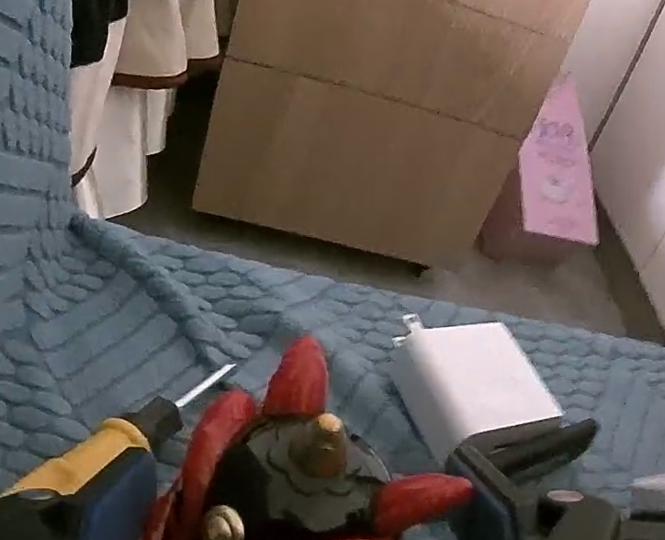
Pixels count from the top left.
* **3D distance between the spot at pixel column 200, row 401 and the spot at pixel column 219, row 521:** 126 mm
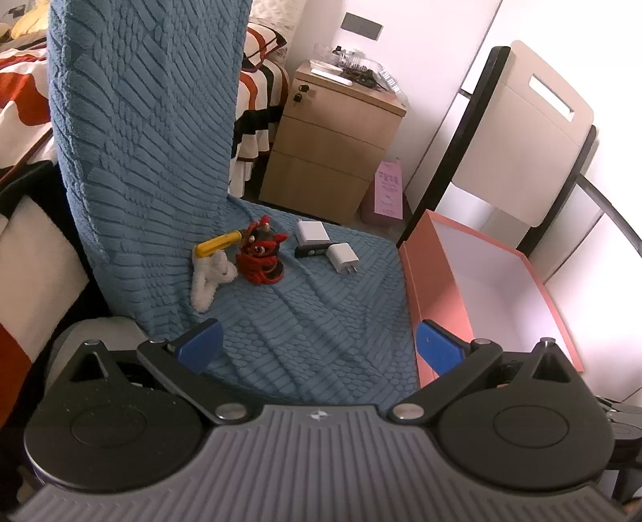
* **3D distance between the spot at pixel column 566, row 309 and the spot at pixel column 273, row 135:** 1124 mm
